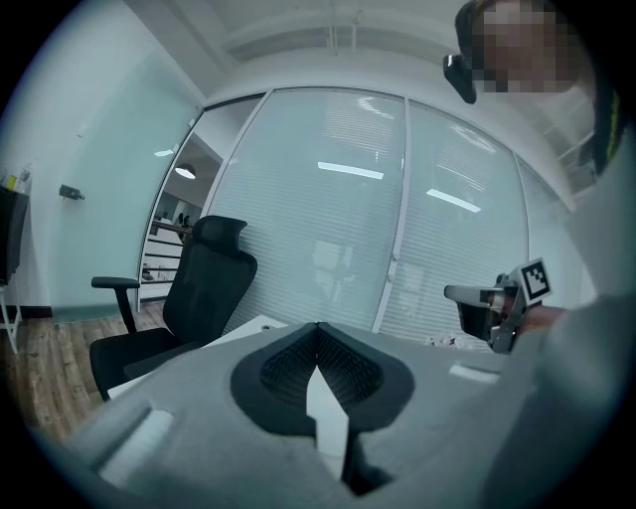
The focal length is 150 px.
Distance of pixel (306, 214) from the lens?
29.1 in, roughly.
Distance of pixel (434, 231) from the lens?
25.2 in, roughly.
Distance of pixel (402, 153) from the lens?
27.6 in, roughly.
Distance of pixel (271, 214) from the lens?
30.1 in, roughly.
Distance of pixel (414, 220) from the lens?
25.9 in, roughly.
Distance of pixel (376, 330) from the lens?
24.1 in, roughly.
